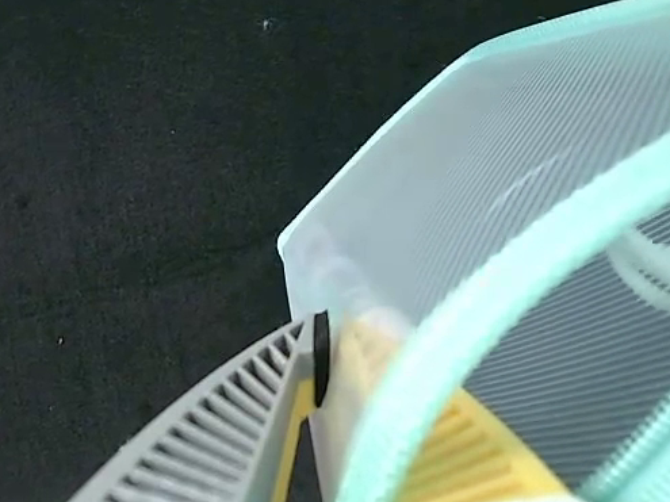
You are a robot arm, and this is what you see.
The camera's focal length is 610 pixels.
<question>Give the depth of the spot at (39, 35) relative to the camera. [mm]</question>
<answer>263 mm</answer>
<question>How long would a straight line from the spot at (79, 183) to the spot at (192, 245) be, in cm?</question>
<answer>5.5 cm</answer>
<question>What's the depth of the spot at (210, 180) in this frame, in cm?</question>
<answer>25.2 cm</answer>
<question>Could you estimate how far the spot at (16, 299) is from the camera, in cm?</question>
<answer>25.8 cm</answer>
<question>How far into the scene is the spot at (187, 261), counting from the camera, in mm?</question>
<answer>251 mm</answer>
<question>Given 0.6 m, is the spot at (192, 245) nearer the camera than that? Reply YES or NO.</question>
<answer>YES</answer>
